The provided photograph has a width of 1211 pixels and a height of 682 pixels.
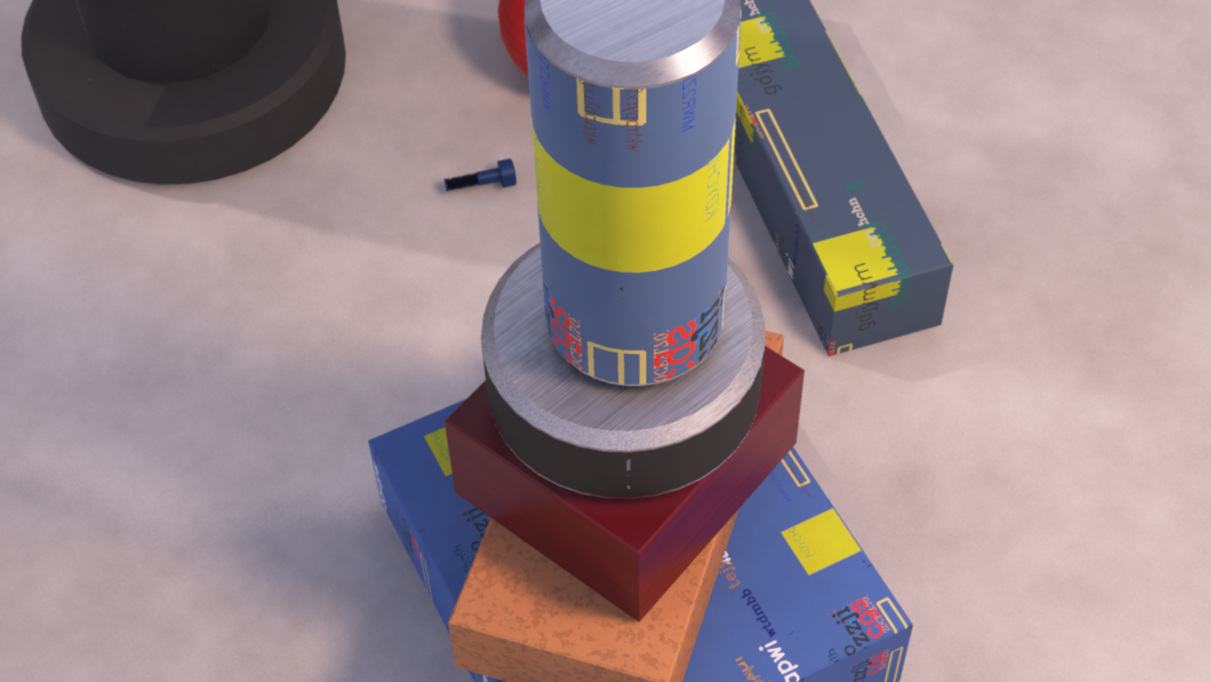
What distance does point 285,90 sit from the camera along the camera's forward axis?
813 millimetres

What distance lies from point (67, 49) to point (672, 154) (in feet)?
1.369

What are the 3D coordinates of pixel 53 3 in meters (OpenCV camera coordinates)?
(-0.234, -0.143, 0.842)

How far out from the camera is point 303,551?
725 mm

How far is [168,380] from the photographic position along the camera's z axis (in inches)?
30.34

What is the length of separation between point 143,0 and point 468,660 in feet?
0.995

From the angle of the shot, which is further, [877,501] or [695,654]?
[877,501]

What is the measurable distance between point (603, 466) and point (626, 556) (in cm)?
3.2

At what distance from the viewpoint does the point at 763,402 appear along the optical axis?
0.616 metres

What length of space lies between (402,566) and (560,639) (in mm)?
119

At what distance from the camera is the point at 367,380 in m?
0.769

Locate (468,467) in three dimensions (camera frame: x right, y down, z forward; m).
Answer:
(-0.043, 0.040, 0.627)

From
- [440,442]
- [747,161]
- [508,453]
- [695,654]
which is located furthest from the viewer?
[747,161]

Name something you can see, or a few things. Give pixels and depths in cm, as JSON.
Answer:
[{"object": "can", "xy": [633, 178], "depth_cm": 49.8}, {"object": "bolt", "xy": [485, 176], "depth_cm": 81.7}]

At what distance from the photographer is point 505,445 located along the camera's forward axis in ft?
1.996

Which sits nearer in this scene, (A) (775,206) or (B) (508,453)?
(B) (508,453)

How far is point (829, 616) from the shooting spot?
65.8cm

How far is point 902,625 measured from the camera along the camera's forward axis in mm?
656
